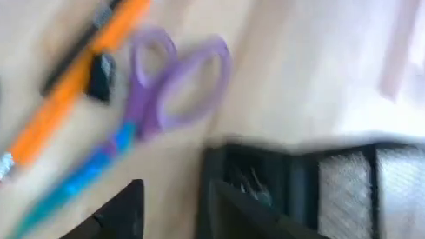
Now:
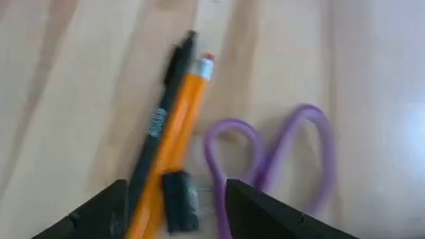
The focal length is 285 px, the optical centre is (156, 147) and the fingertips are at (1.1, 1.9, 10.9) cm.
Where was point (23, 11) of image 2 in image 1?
out of view
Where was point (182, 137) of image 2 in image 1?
[118, 34]
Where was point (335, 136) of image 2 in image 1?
[234, 69]
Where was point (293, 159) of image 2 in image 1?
[197, 77]
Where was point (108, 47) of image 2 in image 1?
out of view
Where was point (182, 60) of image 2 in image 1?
out of view
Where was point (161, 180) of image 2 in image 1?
[91, 61]
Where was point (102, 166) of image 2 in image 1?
[48, 34]
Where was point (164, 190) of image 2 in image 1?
[92, 72]
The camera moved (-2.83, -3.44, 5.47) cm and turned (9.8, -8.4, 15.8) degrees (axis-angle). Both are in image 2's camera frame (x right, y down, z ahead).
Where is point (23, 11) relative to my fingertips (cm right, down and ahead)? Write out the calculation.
In image 1: out of view, so can't triangulate
Depth ≈ 19.2 cm
Right of the camera = (x − centre x) × depth ÷ focal length = (23 − 156) × 19.2 ÷ 285 = -9.0 cm
Down from the camera = (y − centre y) × depth ÷ focal length = (11 − 147) × 19.2 ÷ 285 = -9.2 cm
Offset = (right, down, depth) − fingertips = (-9.0, -9.2, 19.2) − (1.1, 1.9, 10.9) = (-10.1, -11.1, 8.3) cm
Would the fingertips close on that exact spot? no
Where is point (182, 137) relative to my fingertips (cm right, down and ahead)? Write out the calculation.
In image 1: (118, 34)
Lens distortion: small
Corrected for the turn = (118, 34) rotated by (-9.8, 8.4, -15.8) degrees = (139, 96)
Disparity in x = 139 − 182 = -43 px
Pixels from centre = 139 − 156 = -17 px
Depth = (focal length × move right − pixels from centre × move ahead) ÷ disparity = (285 × (-2.83) − (-17) × 5.47) ÷ (-43) = (-806.55 − (-92.99)) ÷ (-43) = -713.56 ÷ (-43) = 16.6 cm
Right of the camera = (x − centre x) × depth ÷ focal length = (182 − 156) × 16.6 ÷ 285 = 1.5 cm
Down from the camera = (y − centre y) × depth ÷ focal length = (137 − 147) × 16.6 ÷ 285 = -0.6 cm
Offset = (right, down, depth) − fingertips = (1.5, -0.6, 16.6) − (1.1, 1.9, 10.9) = (0.4, -2.5, 5.7) cm
Would the fingertips close on that exact spot? no
